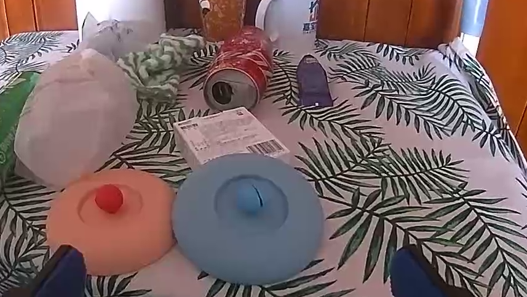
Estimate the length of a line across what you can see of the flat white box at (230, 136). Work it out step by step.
True size ~ 7.7 cm
Edges: (177, 139), (272, 134)
Size in pixels = sqrt((272 - 177)**2 + (139 - 134)**2) = 95 px
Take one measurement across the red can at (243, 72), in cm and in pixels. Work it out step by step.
True size ~ 5.5 cm
Edges: (214, 61), (267, 82)
Size in pixels = sqrt((267 - 214)**2 + (82 - 61)**2) = 57 px
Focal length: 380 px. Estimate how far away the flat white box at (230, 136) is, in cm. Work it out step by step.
Depth = focal length * true size / size in pixels = 380 * 7.7 / 95 = 30.8 cm
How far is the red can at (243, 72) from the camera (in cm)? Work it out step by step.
Depth = focal length * true size / size in pixels = 380 * 5.5 / 57 = 36.7 cm
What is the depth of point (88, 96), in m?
0.249
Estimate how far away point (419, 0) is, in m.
0.551
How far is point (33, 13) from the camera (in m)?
0.660
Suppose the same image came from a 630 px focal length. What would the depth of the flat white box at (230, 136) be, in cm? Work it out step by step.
Depth = focal length * true size / size in pixels = 630 * 7.7 / 95 = 51.1 cm
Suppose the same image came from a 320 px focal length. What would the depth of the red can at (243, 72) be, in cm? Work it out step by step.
Depth = focal length * true size / size in pixels = 320 * 5.5 / 57 = 30.9 cm
